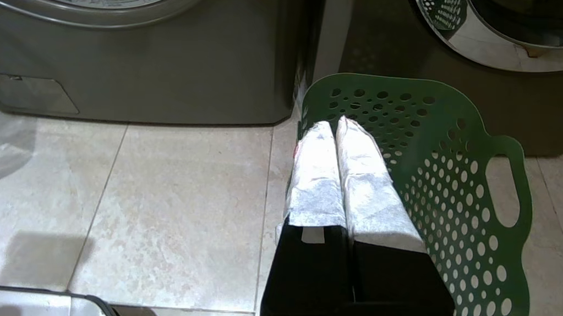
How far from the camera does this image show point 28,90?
0.76 metres

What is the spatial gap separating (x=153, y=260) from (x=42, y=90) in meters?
0.42

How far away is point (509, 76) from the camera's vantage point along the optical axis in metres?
0.62

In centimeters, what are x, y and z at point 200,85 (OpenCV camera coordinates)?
(-16.5, -15.0, 73.3)

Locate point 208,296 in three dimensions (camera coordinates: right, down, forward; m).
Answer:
(-0.136, 0.259, 0.679)

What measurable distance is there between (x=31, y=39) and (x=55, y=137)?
0.27 metres

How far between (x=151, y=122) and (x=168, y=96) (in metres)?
0.14

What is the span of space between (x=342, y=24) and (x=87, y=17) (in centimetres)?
42.6

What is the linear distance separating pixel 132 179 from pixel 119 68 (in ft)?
0.79

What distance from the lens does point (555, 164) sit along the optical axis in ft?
2.83

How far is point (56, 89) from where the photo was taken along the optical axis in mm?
748

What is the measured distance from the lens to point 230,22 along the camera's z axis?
594 millimetres

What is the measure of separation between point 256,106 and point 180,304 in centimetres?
42.6

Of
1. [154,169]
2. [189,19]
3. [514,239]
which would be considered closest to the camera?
[514,239]

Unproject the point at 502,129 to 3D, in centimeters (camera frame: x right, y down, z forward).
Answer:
(50.4, -6.5, 76.7)

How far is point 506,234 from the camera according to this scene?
0.44 meters

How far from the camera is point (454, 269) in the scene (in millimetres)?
559

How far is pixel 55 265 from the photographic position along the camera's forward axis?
0.70 m

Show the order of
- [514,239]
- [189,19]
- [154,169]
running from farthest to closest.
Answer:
[154,169], [189,19], [514,239]

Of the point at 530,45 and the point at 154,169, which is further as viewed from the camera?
the point at 154,169

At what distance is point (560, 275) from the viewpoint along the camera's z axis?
0.72 meters

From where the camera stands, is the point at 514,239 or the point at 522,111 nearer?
the point at 514,239

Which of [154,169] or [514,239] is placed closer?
[514,239]
